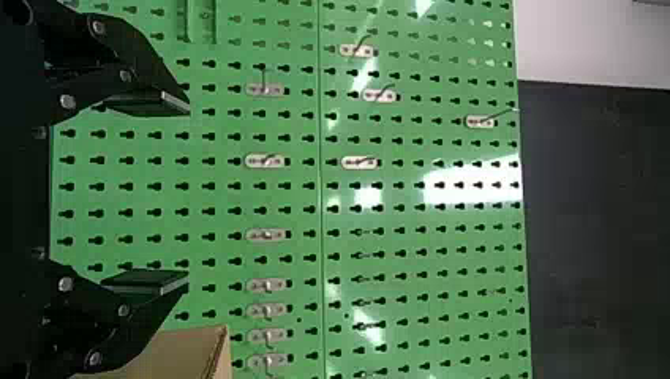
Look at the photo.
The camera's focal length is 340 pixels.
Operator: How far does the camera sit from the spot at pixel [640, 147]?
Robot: approximately 2.20 m
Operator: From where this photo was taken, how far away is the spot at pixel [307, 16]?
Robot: approximately 0.80 m
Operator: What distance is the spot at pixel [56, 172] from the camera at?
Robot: approximately 0.68 m
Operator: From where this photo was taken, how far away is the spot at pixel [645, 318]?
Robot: approximately 2.16 m
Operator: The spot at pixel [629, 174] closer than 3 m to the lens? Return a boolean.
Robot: true
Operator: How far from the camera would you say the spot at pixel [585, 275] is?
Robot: approximately 2.07 m
